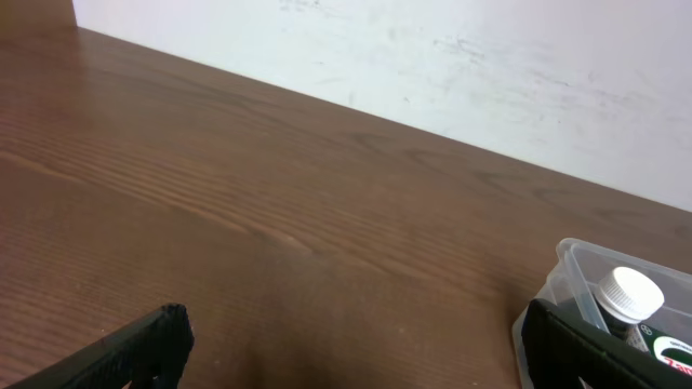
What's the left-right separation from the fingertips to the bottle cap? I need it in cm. 17 cm right
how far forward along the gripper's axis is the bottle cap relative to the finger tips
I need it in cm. approx. 9 cm
